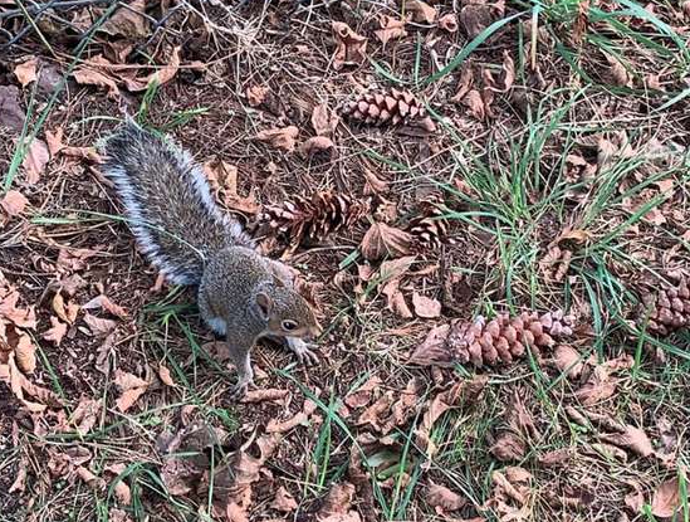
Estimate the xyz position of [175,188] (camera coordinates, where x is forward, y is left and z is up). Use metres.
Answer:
(2.75, 0.52, 0.22)

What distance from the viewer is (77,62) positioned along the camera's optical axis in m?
2.99

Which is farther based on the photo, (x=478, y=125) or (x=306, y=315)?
(x=478, y=125)

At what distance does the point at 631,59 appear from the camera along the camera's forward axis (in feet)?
10.8

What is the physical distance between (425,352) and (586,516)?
2.06 ft

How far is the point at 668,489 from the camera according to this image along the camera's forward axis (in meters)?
2.51

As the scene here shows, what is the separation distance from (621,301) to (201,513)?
1.40 meters

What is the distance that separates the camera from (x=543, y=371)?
2672mm

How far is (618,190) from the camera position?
9.87 ft

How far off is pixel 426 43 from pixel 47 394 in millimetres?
1793

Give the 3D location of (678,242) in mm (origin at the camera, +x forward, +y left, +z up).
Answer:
(2925, -1075, 61)

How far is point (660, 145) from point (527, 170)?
0.50 m

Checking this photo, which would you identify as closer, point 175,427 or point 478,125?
point 175,427

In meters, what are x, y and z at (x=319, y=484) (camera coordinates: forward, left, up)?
(2.50, 0.07, -0.62)

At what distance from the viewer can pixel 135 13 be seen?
305 cm

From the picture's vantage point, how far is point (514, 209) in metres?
2.90

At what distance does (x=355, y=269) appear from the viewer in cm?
283

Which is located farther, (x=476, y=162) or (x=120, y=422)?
(x=476, y=162)

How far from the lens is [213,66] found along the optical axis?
3.10 meters

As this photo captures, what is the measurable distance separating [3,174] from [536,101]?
1.79 m

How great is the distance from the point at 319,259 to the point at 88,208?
2.44 feet
